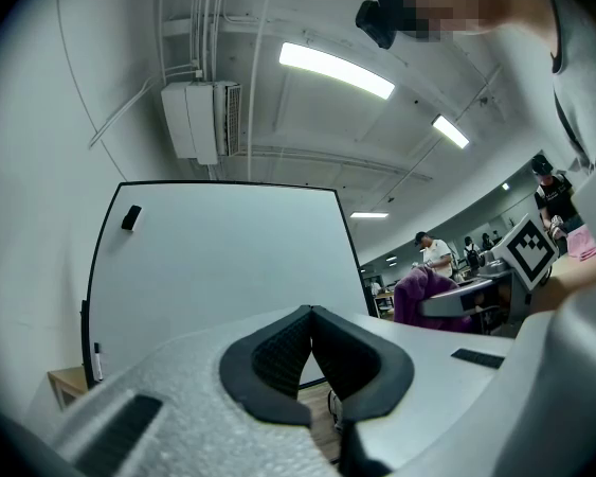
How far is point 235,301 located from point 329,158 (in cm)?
268.0

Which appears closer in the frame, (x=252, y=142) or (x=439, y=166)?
(x=252, y=142)

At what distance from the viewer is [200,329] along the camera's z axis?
45.5 centimetres

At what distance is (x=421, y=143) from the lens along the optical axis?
234.1 centimetres

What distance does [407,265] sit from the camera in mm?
4740

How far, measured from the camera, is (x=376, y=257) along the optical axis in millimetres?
5405

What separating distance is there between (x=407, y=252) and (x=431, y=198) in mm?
2011

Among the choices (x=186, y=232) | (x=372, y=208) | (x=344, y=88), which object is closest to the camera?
(x=186, y=232)

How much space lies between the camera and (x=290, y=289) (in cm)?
58.9

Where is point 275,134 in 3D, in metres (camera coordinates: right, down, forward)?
(-0.349, -1.549, 2.098)

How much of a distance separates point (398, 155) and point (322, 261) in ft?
10.825

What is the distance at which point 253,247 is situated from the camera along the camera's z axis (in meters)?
0.621

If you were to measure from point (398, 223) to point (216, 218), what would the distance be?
213.14 inches

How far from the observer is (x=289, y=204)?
0.753 metres

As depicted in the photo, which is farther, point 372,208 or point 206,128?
point 372,208

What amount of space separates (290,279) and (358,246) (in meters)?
6.136

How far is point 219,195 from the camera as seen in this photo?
0.672 metres

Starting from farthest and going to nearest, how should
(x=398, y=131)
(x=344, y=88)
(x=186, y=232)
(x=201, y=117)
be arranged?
(x=398, y=131), (x=344, y=88), (x=201, y=117), (x=186, y=232)

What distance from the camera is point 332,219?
30.84 inches

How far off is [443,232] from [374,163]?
10.848 ft

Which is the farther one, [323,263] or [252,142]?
[252,142]

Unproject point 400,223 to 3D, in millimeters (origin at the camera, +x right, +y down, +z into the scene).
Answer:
(3322, -462, 4584)

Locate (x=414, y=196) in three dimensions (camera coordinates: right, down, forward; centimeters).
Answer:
(342.1, -119.4, 392.8)
